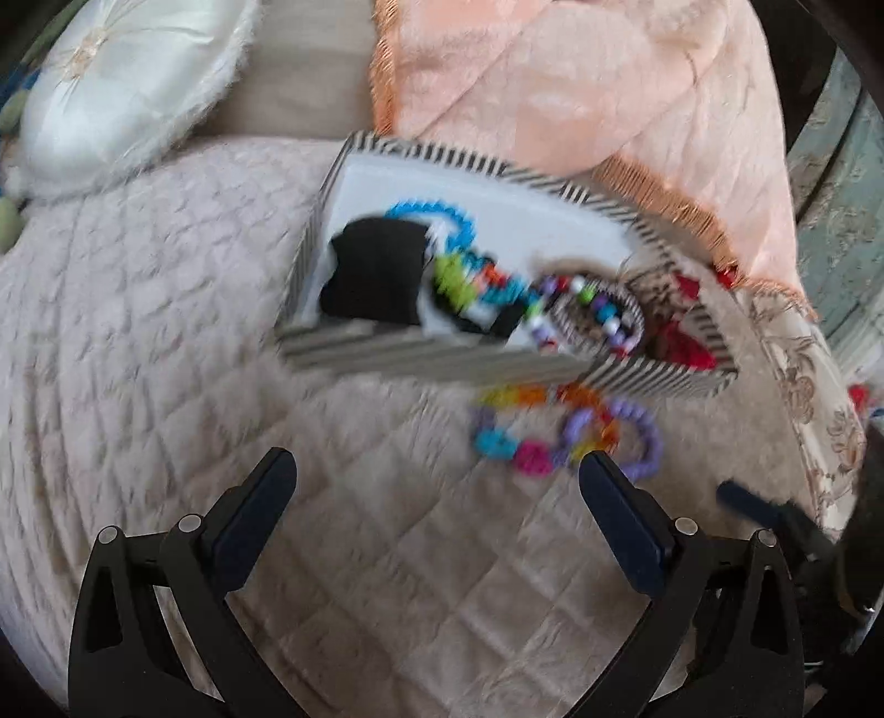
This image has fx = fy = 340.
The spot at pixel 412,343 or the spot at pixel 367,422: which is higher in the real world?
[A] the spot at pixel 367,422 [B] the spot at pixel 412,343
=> B
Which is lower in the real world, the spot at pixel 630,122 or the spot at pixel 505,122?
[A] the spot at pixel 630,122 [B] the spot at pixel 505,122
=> B
